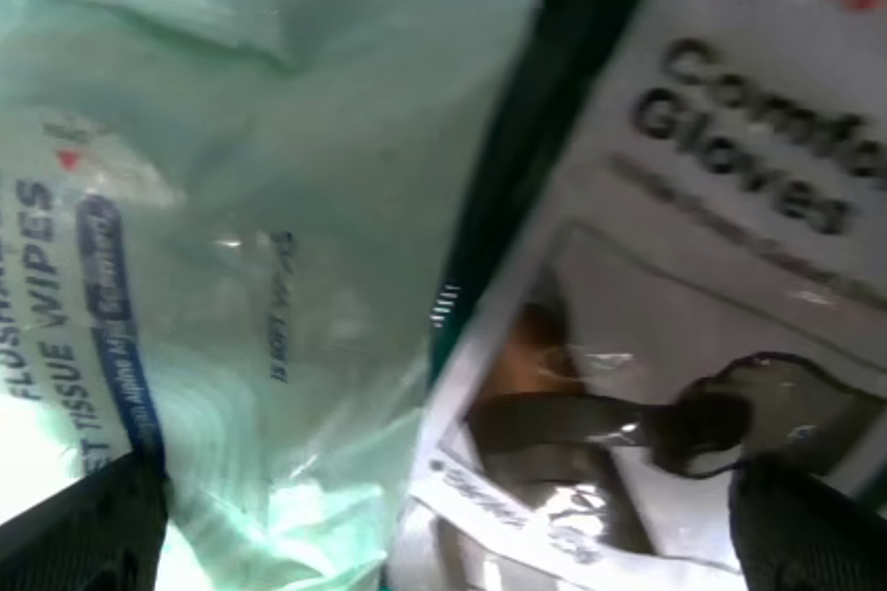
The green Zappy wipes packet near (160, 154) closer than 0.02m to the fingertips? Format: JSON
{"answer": false}

